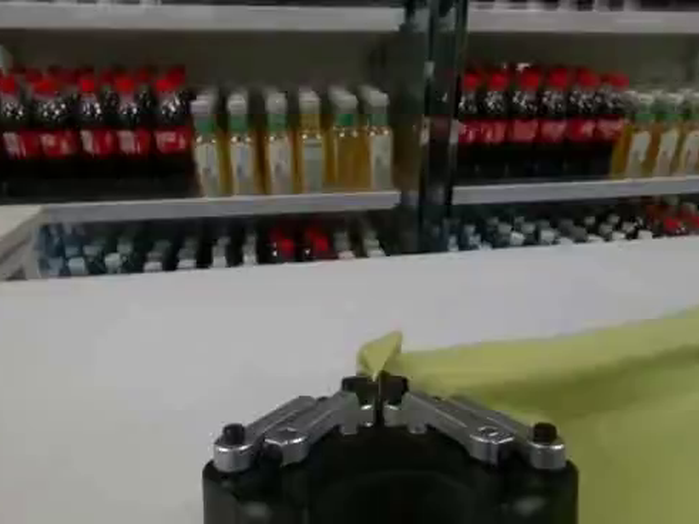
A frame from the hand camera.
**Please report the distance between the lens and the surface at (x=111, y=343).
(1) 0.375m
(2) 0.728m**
(1) 0.375m

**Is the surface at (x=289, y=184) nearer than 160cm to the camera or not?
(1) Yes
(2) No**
(1) Yes

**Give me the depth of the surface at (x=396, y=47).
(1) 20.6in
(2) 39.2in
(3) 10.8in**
(2) 39.2in

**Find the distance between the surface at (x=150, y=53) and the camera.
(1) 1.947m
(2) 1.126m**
(2) 1.126m

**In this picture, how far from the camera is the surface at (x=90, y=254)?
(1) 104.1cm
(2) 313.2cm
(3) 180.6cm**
(1) 104.1cm

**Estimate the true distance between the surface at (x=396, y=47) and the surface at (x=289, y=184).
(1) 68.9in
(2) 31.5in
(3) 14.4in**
(3) 14.4in

